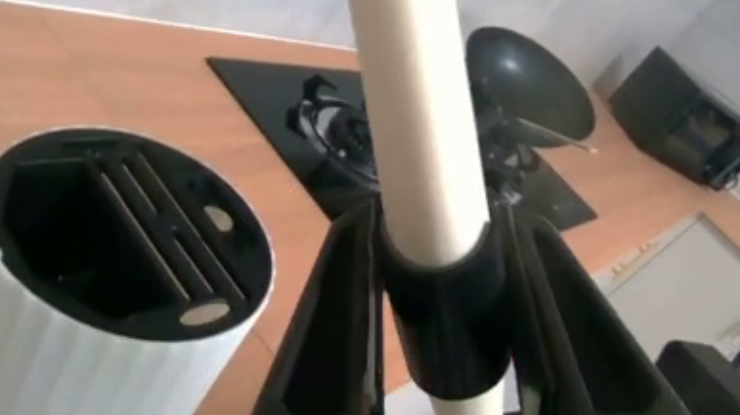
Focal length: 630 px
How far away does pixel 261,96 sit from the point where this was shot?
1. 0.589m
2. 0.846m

2.

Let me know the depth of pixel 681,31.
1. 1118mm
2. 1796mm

2.

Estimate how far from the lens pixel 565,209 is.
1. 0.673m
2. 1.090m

2.

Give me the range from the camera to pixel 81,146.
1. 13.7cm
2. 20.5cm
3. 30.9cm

3.

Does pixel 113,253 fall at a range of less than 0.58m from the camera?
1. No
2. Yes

2.

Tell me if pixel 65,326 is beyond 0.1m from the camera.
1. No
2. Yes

2.

